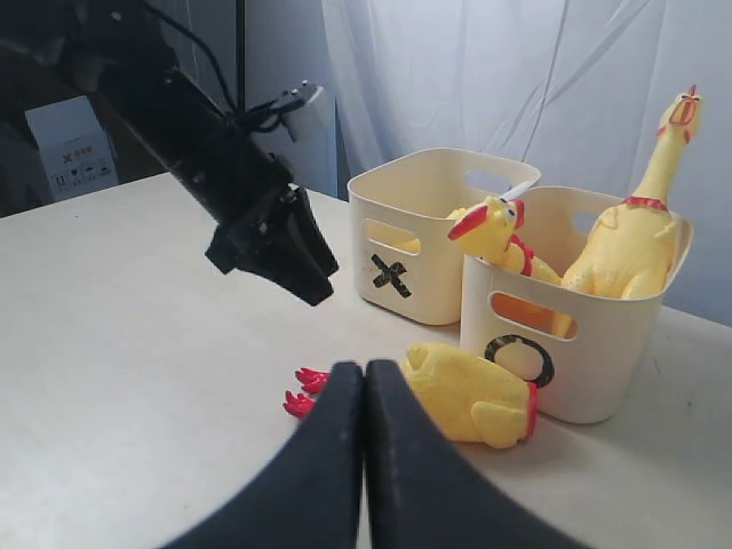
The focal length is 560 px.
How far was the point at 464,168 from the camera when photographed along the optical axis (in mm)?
818

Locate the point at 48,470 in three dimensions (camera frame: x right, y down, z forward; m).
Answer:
(-0.262, 0.183, 0.471)

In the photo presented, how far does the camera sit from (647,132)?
79.4 cm

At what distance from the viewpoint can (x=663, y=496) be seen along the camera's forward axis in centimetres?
46.0

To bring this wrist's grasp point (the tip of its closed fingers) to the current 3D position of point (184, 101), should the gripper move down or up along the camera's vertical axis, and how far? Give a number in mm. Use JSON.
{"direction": "up", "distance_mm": 129}

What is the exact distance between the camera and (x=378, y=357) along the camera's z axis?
612 millimetres

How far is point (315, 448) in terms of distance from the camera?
8.2cm

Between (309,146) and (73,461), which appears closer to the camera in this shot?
(73,461)

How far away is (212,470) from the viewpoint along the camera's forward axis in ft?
1.56

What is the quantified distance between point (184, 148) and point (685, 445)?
0.49m

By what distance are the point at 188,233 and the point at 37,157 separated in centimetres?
103.2

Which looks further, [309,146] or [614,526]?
[309,146]

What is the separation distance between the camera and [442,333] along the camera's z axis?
0.65 m

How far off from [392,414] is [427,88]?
99.5 centimetres

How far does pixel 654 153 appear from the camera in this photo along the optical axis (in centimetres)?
59.4

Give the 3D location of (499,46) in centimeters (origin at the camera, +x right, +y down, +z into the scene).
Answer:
(21.4, -32.4, 90.0)

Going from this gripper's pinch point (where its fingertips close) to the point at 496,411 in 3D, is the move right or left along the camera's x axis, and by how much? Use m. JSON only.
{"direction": "right", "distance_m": 0.113}

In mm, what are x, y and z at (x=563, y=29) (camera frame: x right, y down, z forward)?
(288, -320, 822)

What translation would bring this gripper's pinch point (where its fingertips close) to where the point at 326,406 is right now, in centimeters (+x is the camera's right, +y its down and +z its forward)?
(-0.8, -0.7, -2.6)

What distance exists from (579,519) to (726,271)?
20.46 inches

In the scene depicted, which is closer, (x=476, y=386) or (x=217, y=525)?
(x=217, y=525)

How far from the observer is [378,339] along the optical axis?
2.106 feet

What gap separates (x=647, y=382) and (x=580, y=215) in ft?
0.68

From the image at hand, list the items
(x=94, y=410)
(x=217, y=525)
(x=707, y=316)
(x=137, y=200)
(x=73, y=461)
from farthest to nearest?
(x=137, y=200) → (x=707, y=316) → (x=94, y=410) → (x=73, y=461) → (x=217, y=525)

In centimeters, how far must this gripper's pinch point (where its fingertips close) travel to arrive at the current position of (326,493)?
5.0

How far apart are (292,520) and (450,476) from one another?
22mm

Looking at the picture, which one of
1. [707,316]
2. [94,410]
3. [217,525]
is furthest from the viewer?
[707,316]
